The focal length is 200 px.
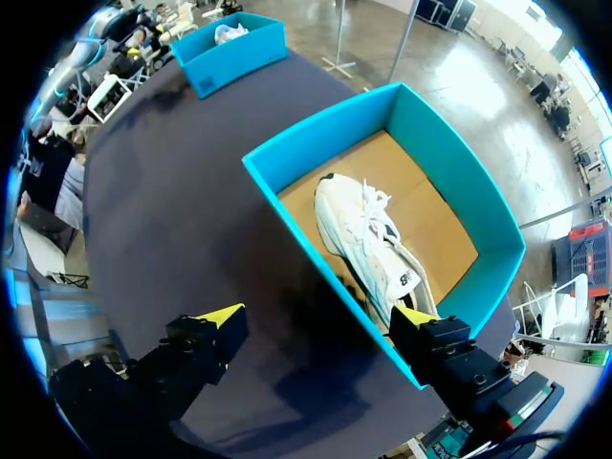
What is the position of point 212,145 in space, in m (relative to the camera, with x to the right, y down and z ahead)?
(-0.242, -0.203, 0.378)

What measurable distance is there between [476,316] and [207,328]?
12.74 inches

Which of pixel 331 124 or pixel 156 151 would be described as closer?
pixel 331 124

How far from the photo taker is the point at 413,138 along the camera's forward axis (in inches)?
13.00

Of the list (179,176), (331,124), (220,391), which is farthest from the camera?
(179,176)

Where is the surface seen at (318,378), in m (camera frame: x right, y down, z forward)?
(-0.001, 0.263, 0.303)

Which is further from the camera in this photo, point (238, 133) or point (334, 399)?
point (238, 133)

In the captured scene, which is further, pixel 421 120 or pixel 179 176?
pixel 179 176

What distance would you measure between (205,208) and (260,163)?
0.190 metres

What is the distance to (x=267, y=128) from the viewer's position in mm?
387

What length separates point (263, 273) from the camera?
1.099 ft

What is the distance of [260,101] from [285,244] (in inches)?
14.17

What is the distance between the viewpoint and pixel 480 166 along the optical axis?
0.765ft

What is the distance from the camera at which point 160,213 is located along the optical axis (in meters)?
0.348

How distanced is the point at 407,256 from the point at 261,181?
0.201 metres

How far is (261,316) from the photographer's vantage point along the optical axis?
32.2 cm

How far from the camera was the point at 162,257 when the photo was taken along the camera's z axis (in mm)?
332

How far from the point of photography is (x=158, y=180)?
1.189ft

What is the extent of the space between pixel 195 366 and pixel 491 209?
415mm

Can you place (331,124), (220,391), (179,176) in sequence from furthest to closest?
(179,176) > (220,391) > (331,124)

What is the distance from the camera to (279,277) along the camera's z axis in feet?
1.097

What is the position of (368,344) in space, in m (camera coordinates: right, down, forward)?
(0.088, 0.197, 0.316)

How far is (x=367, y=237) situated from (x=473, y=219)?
0.255m
